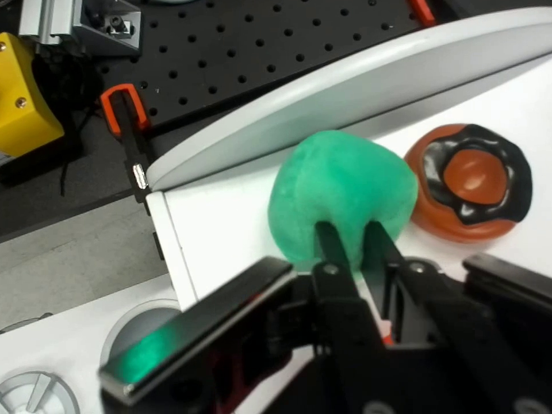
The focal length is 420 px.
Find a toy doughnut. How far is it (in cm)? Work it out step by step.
Location: (475, 176)
Opposite edges: (463, 124), (476, 241)
Size in the image = √((476 − 463)² + (241 − 124)²) = 118 px
Real size ≈ 5.6 cm
Depth = focal length × real size ÷ size in the image = 420 × 5.6 ÷ 118 = 19.9 cm
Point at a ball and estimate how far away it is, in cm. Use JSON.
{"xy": [337, 178], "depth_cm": 16.8}
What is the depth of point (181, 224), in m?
0.219
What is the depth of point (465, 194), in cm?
19.5
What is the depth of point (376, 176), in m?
0.171
